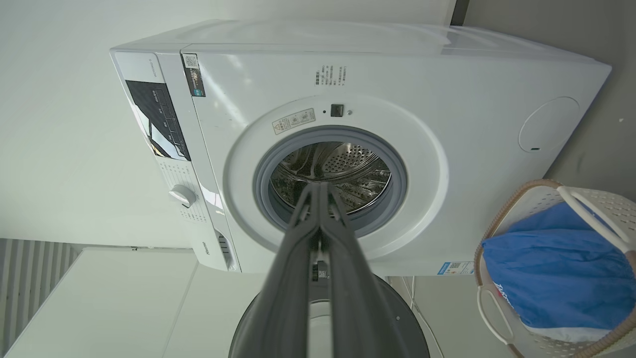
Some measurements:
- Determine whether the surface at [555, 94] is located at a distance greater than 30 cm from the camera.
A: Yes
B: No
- A
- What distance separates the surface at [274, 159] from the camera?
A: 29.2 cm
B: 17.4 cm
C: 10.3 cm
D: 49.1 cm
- D
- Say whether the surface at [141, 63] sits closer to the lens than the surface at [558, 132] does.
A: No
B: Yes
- B
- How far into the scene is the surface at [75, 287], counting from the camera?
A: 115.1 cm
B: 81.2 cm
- A
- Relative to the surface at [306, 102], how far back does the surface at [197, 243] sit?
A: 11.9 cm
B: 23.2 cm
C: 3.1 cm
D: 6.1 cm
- B
